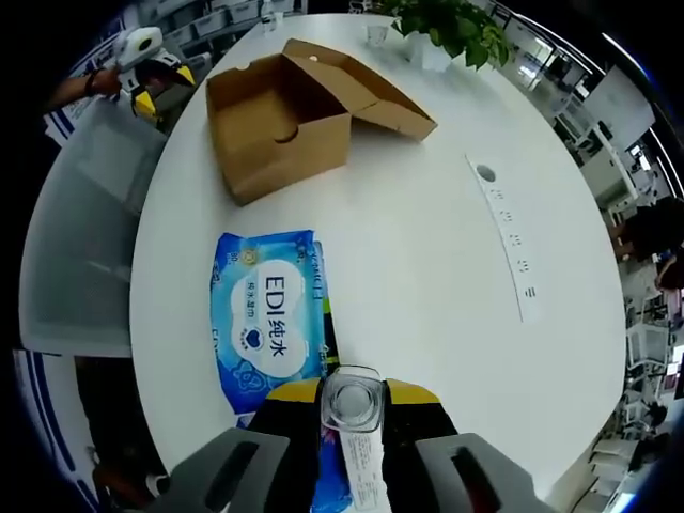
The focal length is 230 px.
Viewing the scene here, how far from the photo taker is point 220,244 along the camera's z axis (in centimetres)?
19.5

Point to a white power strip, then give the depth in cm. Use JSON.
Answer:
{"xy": [504, 230], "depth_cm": 28.9}

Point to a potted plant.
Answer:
[449,27]

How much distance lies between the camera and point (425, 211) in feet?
0.918

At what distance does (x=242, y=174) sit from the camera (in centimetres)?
20.8

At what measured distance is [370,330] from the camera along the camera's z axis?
0.235 m

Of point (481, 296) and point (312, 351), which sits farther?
point (481, 296)

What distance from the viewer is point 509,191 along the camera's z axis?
1.025 ft

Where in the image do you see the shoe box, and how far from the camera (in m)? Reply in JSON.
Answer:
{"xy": [283, 112], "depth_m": 0.309}

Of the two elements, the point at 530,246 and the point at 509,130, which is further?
the point at 509,130

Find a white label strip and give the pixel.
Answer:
[366,470]

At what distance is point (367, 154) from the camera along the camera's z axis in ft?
0.974

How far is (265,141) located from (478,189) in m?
0.310

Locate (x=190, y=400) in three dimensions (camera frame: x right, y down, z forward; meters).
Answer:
(-0.197, 0.153, 0.191)

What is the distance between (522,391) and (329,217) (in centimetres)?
36.6

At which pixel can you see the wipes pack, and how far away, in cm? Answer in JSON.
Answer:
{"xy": [267, 315], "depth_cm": 19.5}

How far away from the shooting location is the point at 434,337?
0.239m

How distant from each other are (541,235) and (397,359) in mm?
341

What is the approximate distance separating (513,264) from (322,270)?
27.4cm

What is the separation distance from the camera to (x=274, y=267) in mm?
207

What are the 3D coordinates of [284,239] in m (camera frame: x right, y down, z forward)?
(-0.066, -0.034, 0.212)

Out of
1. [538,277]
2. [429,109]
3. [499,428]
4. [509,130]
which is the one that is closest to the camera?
[499,428]
